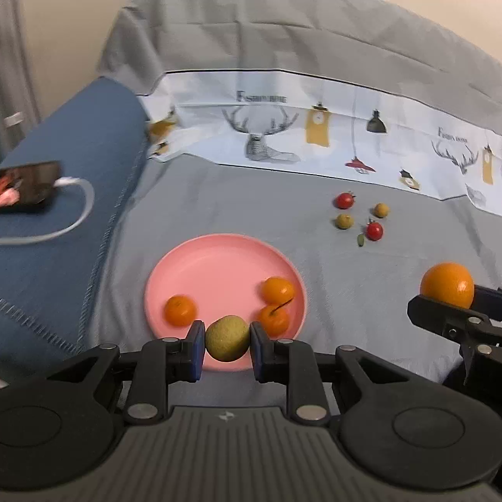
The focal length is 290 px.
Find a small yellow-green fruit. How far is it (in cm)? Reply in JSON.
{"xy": [227, 343], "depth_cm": 12.9}
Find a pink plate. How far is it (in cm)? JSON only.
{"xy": [213, 267], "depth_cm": 39.4}
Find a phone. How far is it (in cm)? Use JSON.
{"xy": [5, 187], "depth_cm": 24.1}
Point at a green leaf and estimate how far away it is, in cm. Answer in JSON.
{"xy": [361, 240], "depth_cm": 45.7}
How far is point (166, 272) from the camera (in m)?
0.373
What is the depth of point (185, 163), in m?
0.555
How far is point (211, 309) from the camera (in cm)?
35.4
